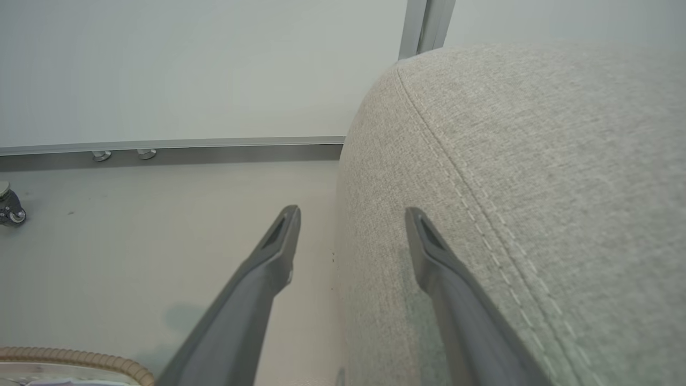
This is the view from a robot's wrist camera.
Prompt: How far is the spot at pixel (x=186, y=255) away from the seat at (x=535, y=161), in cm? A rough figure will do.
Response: 51 centimetres

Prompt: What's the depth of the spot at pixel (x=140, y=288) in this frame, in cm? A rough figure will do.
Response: 41 centimetres

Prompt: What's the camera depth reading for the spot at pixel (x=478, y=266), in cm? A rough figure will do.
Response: 9 centimetres

